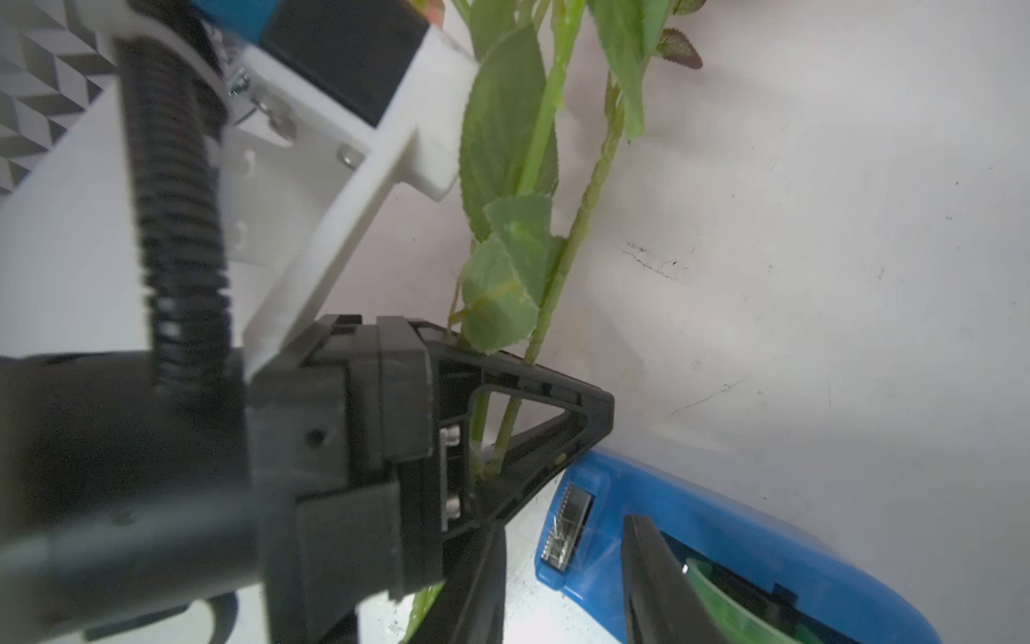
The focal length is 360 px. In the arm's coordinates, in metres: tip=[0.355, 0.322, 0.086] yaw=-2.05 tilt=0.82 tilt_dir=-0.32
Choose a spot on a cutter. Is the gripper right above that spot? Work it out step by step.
Cutter: pixel (568, 524)
Spot straight below the gripper: (557, 514)
Error right in the picture ≈ 0.004 m
Error up in the picture ≈ -0.003 m
Picture right, in the arm's axes = (cos(yaw), sin(yaw)) = (cos(-2.05), sin(-2.05)) = (-0.461, -0.887)
Picture up, in the arm's axes = (-sin(yaw), cos(yaw)) = (0.887, -0.461)
Move = error right * picture right + error up * picture up = 0.004 * (-0.461, -0.887) + (-0.003) * (0.887, -0.461) = (-0.005, -0.002) m
Target = tip + move = (0.355, 0.322) + (-0.005, -0.002) = (0.350, 0.320) m
Distance to move = sqrt((-0.005)^2 + (-0.002)^2) = 0.005 m
Lined up (within 0.02 m)? 0.005 < 0.02, so yes
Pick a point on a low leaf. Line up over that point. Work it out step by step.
Low leaf: pixel (495, 301)
Spot straight below the gripper: (557, 514)
Error right in the picture ≈ -0.010 m
Error up in the picture ≈ 0.054 m
Picture right, in the arm's axes = (cos(yaw), sin(yaw)) = (cos(-2.05), sin(-2.05)) = (-0.461, -0.887)
Picture up, in the arm's axes = (-sin(yaw), cos(yaw)) = (0.887, -0.461)
Move = error right * picture right + error up * picture up = -0.010 * (-0.461, -0.887) + 0.054 * (0.887, -0.461) = (0.053, -0.016) m
Target = tip + move = (0.355, 0.322) + (0.053, -0.016) = (0.408, 0.306) m
Distance to move = sqrt(0.053^2 + (-0.016)^2) = 0.055 m
Lined up before moving (within 0.02 m)? 0.055 >= 0.02, so no
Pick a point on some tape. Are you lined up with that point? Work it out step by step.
Tape: pixel (724, 535)
Spot straight below the gripper: (557, 514)
Error right in the picture ≈ 0.056 m
Error up in the picture ≈ -0.003 m
Picture right, in the arm's axes = (cos(yaw), sin(yaw)) = (cos(-2.05), sin(-2.05)) = (-0.461, -0.887)
Picture up, in the arm's axes = (-sin(yaw), cos(yaw)) = (0.887, -0.461)
Move = error right * picture right + error up * picture up = 0.056 * (-0.461, -0.887) + (-0.003) * (0.887, -0.461) = (-0.028, -0.048) m
Target = tip + move = (0.355, 0.322) + (-0.028, -0.048) = (0.327, 0.274) m
Distance to move = sqrt((-0.028)^2 + (-0.048)^2) = 0.056 m
Lined up (within 0.02 m)? 0.056 >= 0.02, so no
